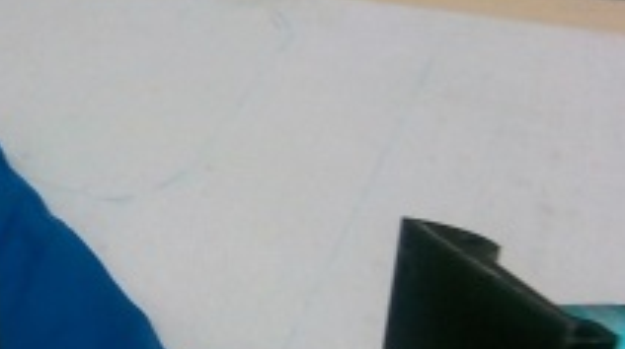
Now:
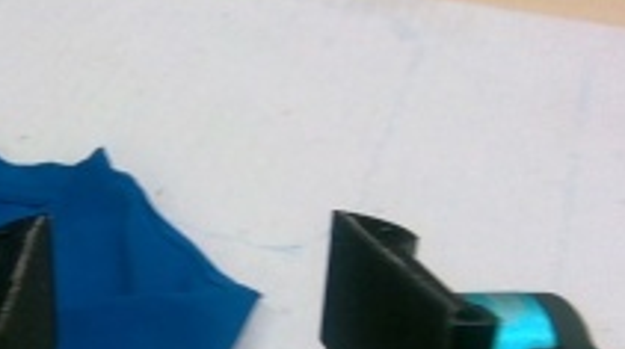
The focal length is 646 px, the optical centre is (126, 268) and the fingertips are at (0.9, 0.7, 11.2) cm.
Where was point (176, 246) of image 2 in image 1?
[19, 197]
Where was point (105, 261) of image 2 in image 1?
out of view
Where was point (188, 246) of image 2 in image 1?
[31, 197]
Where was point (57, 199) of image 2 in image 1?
out of view
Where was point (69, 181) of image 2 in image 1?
out of view
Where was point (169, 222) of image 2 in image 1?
[21, 177]
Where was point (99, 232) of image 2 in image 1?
out of view
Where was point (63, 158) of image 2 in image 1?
out of view
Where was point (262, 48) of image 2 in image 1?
[150, 37]
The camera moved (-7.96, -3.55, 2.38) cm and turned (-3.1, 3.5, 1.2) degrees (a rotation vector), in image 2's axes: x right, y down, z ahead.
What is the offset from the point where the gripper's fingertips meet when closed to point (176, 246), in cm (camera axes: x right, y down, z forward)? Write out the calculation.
Match in image 1: (19, 197)
Lens distortion: small
With the camera's turn undone = (19, 197) rotated by (3.1, -3.5, -1.2) degrees = (-25, 163)
Disparity in x = -25 - 176 = -201 px
Pixels from centre = -25 - 126 = -151 px
Depth = (focal length * move right - pixels from centre * move ahead) / disparity = (646 * (-7.96) - (-151) * 2.38) / (-201) = (-5142.16 - (-359.38)) / (-201) = -4782.78 / (-201) = 23.8 cm
Right of the camera = (x - centre x) * depth / focal length = (176 - 126) * 23.8 / 646 = 1.8 cm
Down from the camera = (y - centre y) * depth / focal length = (246 - 268) * 23.8 / 646 = -0.8 cm
From the fingertips = (right, down, depth) - fingertips = (1.8, -0.8, 23.8) - (0.9, 0.7, 11.2) = (0.9, -1.5, 12.6) cm
Is that point where the fingertips would close? no
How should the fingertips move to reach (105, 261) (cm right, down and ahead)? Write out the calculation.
Match in image 1: out of view, so can't triangulate
Estimated depth: about 23.7 cm
Right of the camera = (x - centre x) * depth / focal length = (105 - 126) * 23.7 / 646 = -0.8 cm
Down from the camera = (y - centre y) * depth / focal length = (261 - 268) * 23.7 / 646 = -0.3 cm
From the fingertips = (right, down, depth) - fingertips = (-0.8, -0.3, 23.7) - (0.9, 0.7, 11.2) = (-1.7, -1.0, 12.5) cm
Is that point where the fingertips would close? no
